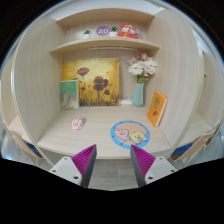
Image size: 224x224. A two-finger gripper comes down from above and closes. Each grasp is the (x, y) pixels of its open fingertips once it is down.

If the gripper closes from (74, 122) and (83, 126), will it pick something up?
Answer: Yes

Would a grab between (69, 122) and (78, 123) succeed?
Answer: No

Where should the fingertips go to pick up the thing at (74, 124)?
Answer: [[71, 124], [84, 124]]

